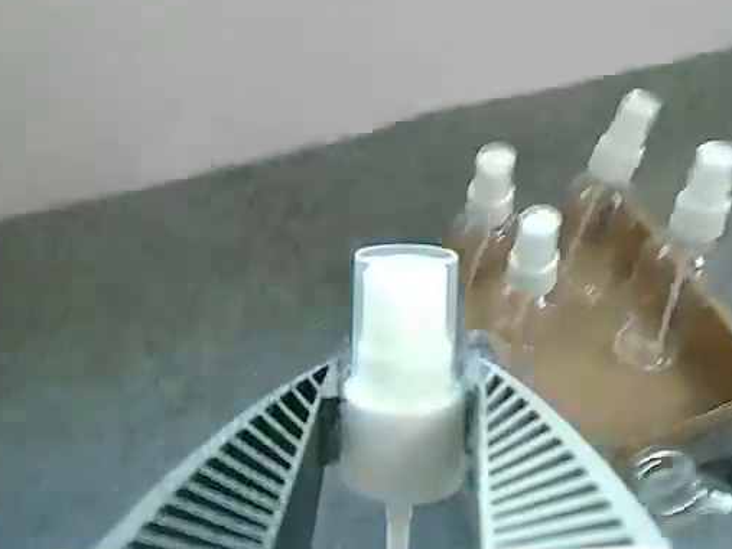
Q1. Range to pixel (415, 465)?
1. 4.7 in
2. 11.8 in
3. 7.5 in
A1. 1

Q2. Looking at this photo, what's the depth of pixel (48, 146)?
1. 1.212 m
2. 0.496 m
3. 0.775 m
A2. 2

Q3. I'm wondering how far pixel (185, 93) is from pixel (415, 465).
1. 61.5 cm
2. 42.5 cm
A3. 2

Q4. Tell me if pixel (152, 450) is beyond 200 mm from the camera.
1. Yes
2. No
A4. 1

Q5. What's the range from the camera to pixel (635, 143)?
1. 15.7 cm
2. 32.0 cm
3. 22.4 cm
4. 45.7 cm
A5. 2

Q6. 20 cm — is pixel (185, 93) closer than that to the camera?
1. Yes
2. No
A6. 2

